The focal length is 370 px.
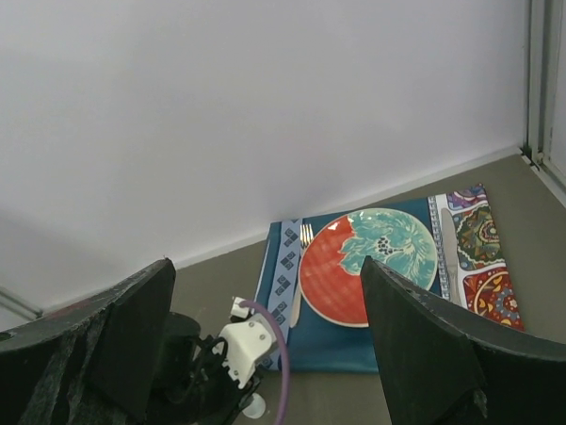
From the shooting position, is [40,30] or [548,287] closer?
[548,287]

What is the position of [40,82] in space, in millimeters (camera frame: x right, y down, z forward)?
(-370, -198, 552)

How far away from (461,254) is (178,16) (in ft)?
1.725

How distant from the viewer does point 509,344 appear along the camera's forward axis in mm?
71

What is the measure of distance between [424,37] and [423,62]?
0.122 ft

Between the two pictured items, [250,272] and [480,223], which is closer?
[480,223]

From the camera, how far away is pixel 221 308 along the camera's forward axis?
26.60 inches

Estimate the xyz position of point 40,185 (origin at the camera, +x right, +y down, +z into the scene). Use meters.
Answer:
(-0.456, -0.052, 0.682)

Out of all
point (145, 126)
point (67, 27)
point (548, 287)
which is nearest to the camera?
point (548, 287)

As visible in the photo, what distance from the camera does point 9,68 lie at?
0.537 metres

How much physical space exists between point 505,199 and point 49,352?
648mm

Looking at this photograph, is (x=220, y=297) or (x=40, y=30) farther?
(x=220, y=297)

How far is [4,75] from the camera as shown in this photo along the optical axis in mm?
543

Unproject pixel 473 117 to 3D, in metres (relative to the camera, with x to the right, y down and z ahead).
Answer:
(0.318, -0.159, 0.620)

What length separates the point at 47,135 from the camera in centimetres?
61.3

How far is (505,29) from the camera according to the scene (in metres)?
0.527

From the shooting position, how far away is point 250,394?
0.426 metres

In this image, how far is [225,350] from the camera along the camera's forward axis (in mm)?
415

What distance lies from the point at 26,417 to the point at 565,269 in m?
0.580

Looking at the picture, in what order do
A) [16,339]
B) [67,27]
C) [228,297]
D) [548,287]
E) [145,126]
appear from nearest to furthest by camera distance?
[16,339] → [548,287] → [67,27] → [145,126] → [228,297]

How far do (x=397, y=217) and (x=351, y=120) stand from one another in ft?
0.584

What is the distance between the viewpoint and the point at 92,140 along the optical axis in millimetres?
624

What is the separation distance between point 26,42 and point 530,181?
0.782 meters
